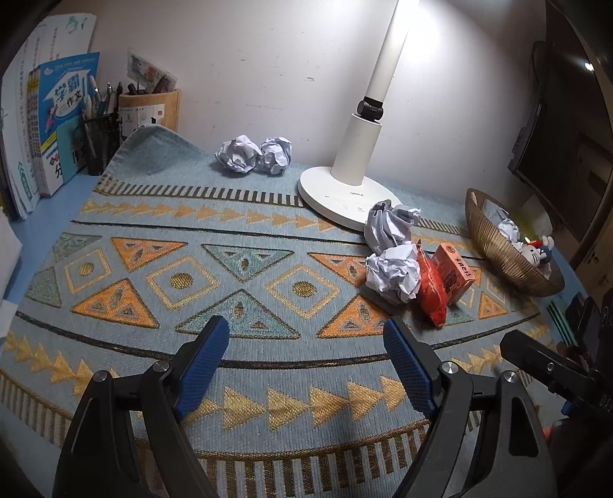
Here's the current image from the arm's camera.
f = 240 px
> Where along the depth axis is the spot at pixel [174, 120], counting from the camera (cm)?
The spot at pixel [174, 120] sits about 25.6 centimeters away.
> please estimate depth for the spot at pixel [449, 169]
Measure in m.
Approximately 0.400 meters.
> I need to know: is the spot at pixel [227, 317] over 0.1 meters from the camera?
Yep
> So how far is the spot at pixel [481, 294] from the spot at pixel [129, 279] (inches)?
~15.4 inches
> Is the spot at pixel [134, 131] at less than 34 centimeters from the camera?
Yep
